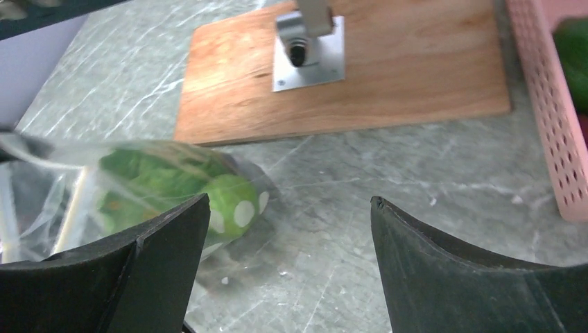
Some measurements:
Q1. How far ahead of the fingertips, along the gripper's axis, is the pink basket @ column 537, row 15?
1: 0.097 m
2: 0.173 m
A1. 2: 0.173 m

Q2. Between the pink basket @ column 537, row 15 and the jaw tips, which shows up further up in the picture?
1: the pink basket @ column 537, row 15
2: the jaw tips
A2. 1: the pink basket @ column 537, row 15

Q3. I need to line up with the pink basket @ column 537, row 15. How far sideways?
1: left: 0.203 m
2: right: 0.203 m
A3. 2: right: 0.203 m

